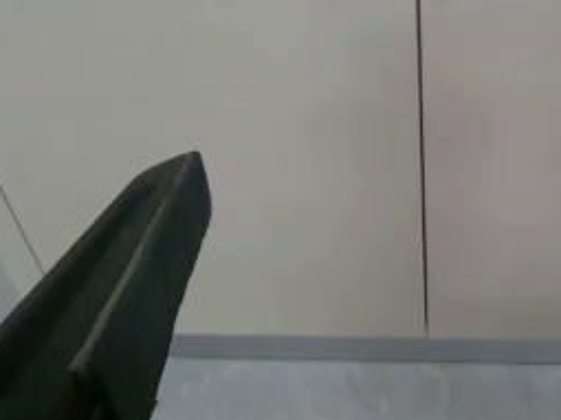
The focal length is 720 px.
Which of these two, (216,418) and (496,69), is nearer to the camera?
(496,69)

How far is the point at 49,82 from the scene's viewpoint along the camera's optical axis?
0.582 m

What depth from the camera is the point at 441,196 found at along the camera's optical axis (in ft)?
1.932

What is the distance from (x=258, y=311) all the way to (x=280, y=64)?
0.912ft

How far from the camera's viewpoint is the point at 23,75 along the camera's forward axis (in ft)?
1.908

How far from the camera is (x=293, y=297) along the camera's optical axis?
2.307 feet

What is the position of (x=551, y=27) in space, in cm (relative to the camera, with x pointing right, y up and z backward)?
(18.4, 12.6, -47.0)

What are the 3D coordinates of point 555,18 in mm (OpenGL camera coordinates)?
(185, 131, -465)

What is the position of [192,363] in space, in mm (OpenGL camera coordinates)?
(-99, -181, -887)

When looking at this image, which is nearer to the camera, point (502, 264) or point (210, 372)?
point (502, 264)

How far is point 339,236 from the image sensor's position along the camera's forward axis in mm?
640

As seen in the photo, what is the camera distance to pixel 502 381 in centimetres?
78.8

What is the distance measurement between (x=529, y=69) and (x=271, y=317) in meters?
0.359

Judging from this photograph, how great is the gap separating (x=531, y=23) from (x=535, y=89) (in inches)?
2.12

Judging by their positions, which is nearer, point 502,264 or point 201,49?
point 201,49

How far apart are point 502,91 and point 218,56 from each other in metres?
0.207

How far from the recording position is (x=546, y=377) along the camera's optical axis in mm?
777

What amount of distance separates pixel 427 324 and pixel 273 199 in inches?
8.21

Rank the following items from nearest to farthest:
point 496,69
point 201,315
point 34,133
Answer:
point 496,69 < point 34,133 < point 201,315

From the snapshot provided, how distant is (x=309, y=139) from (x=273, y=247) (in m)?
0.127

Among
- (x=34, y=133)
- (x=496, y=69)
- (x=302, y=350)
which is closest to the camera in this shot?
(x=496, y=69)

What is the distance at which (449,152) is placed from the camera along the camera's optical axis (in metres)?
0.557

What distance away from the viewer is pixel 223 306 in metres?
0.724
